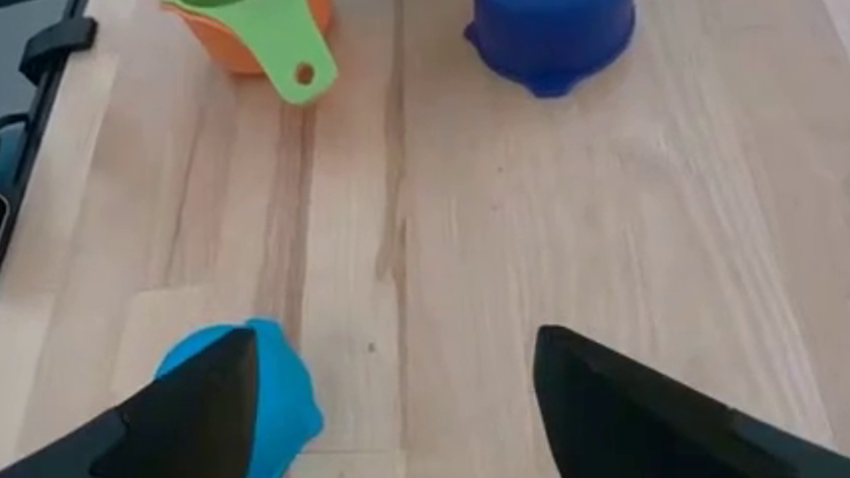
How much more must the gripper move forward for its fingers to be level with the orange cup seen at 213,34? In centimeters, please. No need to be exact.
around 26 cm

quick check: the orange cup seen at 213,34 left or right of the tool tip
left

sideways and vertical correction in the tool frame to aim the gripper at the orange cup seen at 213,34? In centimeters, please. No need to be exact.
7 cm left / 4 cm up

